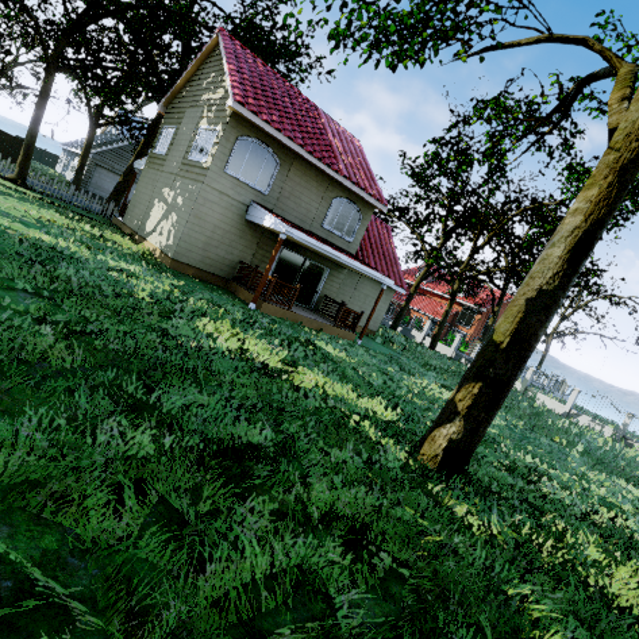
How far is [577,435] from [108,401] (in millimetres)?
18677

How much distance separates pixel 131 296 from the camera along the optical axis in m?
9.08

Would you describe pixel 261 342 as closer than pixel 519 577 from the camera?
No

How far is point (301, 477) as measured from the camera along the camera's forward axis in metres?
4.71

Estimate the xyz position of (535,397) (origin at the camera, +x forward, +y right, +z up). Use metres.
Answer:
(27.81, 14.40, -5.21)

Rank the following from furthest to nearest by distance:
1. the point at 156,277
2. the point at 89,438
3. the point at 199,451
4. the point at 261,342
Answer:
1. the point at 156,277
2. the point at 261,342
3. the point at 199,451
4. the point at 89,438

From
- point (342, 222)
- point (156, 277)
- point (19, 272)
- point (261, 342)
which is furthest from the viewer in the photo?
point (342, 222)

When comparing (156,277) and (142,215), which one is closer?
(156,277)

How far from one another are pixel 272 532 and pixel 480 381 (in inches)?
176

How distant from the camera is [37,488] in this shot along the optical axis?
278cm

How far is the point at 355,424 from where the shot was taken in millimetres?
7088

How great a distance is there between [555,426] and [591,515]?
10.9 m

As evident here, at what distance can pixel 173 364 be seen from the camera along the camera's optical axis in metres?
6.39

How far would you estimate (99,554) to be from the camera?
2.59 m

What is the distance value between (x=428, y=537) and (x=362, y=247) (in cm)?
1973

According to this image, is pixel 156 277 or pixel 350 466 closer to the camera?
pixel 350 466

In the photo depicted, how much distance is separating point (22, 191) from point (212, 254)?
9888mm

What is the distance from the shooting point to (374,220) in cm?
2623

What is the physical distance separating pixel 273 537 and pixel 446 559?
1878 millimetres

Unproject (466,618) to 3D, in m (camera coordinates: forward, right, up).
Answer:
(3.48, 1.23, -2.48)

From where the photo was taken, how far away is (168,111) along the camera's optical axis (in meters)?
21.6

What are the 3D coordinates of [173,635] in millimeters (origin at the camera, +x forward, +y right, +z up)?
(2375, -785, -1718)

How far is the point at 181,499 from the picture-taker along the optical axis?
3.30 m
